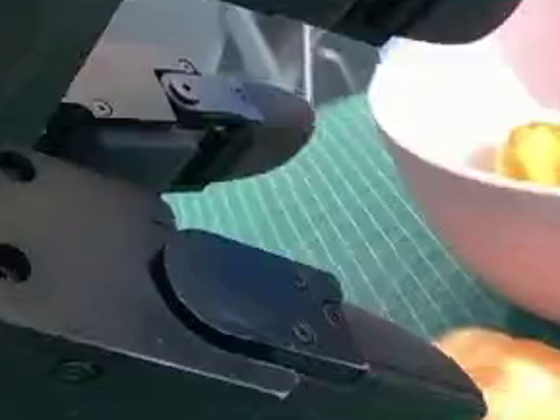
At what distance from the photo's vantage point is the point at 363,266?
0.37 meters

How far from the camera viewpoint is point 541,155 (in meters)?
0.32

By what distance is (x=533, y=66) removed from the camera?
1.183ft

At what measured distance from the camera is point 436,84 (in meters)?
0.33

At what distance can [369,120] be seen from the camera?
50.1 centimetres

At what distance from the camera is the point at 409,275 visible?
358mm

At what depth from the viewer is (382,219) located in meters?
0.40

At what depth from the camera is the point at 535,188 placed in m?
0.21
